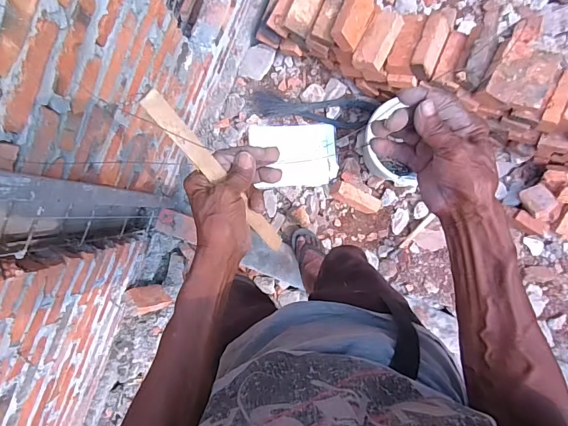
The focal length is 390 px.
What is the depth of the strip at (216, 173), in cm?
41.3
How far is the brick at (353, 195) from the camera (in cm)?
136.6
